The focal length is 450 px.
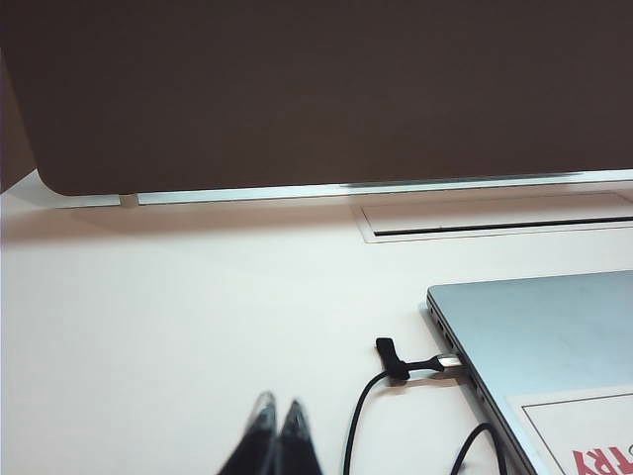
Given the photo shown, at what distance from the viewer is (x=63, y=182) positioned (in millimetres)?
590

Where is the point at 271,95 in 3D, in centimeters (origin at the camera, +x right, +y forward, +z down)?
(-6.7, 56.1, -17.9)

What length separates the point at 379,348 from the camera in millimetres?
349

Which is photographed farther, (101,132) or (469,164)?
(469,164)

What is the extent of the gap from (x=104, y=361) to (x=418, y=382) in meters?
0.238

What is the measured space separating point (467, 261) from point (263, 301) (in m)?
0.221

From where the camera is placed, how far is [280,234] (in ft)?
1.790

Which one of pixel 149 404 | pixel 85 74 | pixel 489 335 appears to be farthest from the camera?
pixel 85 74

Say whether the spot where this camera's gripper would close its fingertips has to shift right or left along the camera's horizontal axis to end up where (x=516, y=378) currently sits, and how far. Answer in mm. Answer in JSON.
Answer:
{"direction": "right", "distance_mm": 136}

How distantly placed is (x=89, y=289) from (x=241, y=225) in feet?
0.625

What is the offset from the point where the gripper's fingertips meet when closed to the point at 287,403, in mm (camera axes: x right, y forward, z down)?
(-16, 211, 74)

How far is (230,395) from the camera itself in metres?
0.314

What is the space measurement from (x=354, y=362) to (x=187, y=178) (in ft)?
1.244

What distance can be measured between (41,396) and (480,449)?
29.6 cm

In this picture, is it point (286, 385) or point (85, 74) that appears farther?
point (85, 74)

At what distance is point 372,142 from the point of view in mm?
608

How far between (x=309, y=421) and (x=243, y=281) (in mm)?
186

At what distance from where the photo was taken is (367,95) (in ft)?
1.886

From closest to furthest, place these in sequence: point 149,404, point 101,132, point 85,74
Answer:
point 149,404, point 85,74, point 101,132

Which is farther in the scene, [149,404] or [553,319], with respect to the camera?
[553,319]

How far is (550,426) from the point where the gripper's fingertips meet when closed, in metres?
0.231

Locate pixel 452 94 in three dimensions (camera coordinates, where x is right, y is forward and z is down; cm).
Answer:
(16.6, 58.7, -18.8)

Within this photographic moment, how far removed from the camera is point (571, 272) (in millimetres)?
455

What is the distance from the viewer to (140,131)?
1.859ft

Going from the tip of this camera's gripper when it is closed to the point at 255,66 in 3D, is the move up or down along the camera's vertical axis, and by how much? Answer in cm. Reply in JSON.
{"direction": "up", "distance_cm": 24.5}

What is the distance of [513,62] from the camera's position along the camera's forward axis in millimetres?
575

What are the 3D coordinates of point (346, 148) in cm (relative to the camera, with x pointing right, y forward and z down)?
(2.9, 60.9, -12.2)
